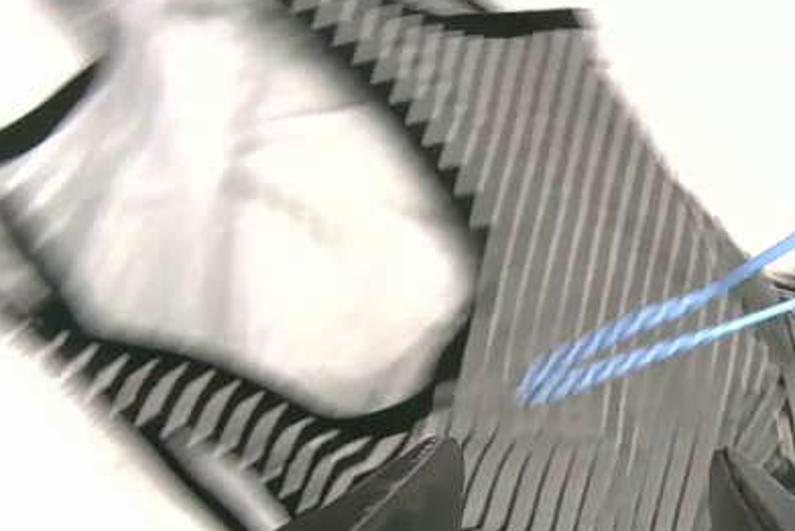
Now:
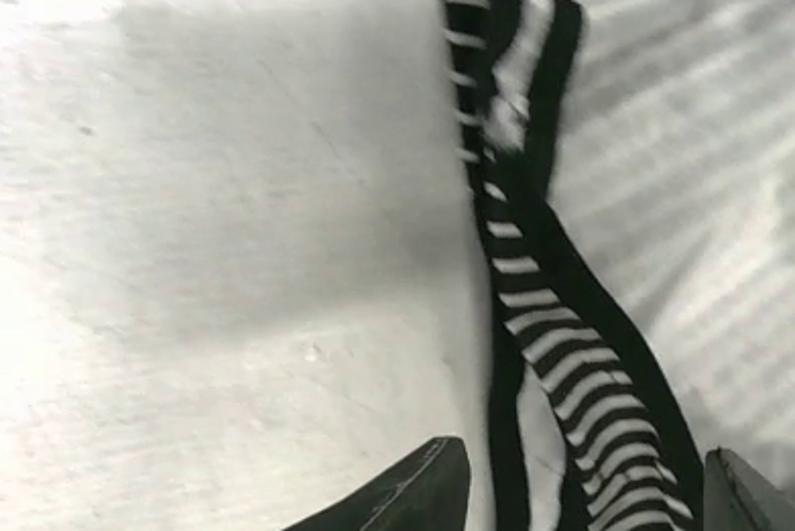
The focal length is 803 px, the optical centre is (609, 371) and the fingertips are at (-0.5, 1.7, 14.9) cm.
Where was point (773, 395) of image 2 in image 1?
[378, 336]
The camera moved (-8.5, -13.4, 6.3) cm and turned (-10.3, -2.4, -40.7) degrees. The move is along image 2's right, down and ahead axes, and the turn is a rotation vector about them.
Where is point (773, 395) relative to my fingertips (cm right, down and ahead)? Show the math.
In image 1: (378, 336)
Lens distortion: small
Without the rotation = (378, 336) rotated by (10.3, 2.4, 40.7) degrees = (534, 65)
Disparity in y = 65 - 395 = -330 px
Pixels from centre = 65 - 371 = -306 px
Depth = (focal length · move down - pixels from centre · move ahead) / disparity = (803 · (-13.4) - (-306) · 6.3) / (-330) = (-10760.2 - (-1927.8)) / (-330) = -8832.4 / (-330) = 26.8 cm
Right of the camera = (x - centre x) · depth / focal length = (773 - 609) · 26.8 / 803 = 5.5 cm
Down from the camera = (y - centre y) · depth / focal length = (395 - 371) · 26.8 / 803 = 0.8 cm
Offset = (right, down, depth) - fingertips = (5.5, 0.8, 26.8) - (-0.5, 1.7, 14.9) = (6.0, -0.9, 11.9) cm
Is that point where the fingertips would close? no
